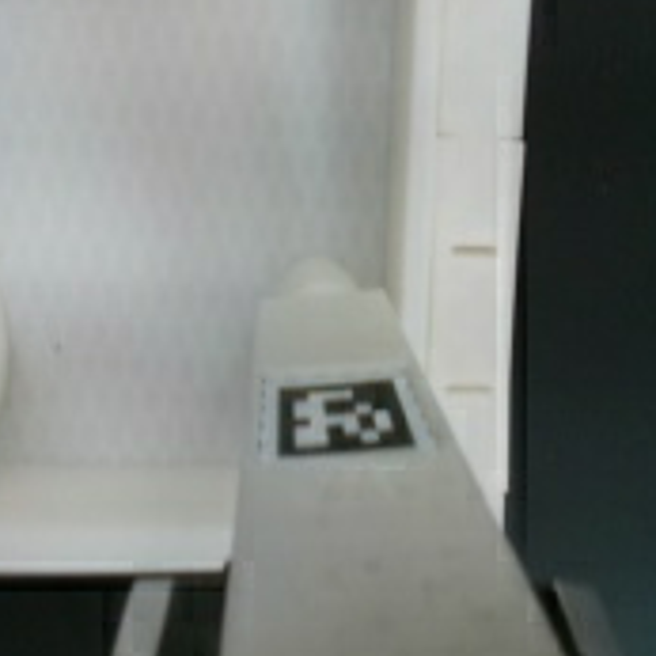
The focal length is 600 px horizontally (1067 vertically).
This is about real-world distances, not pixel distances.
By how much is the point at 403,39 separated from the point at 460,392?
0.174ft

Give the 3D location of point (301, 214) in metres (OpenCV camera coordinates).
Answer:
(-0.008, -0.018, 0.171)

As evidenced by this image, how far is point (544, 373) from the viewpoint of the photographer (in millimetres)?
184

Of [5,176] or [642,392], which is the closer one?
[5,176]

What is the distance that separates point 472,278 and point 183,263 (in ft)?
0.26

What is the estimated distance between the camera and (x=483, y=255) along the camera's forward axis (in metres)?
0.15

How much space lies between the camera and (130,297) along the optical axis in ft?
0.55

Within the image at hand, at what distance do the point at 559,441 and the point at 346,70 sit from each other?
92 millimetres

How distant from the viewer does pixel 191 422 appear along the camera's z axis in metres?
0.17

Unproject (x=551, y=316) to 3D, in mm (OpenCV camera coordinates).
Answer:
(68, -2, 183)

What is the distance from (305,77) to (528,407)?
88mm

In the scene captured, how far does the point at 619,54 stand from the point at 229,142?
0.11 m

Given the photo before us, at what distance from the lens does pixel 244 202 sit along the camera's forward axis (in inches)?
6.65

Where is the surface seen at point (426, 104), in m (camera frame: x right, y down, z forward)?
(0.024, -0.031, 0.145)

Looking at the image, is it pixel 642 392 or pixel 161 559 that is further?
pixel 642 392

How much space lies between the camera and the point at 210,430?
0.18 metres

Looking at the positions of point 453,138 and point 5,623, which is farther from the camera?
point 5,623

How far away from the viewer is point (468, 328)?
0.15 m

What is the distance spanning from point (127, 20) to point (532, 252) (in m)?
0.12

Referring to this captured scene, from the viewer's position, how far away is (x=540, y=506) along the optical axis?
0.19 meters

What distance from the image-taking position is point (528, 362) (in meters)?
0.18
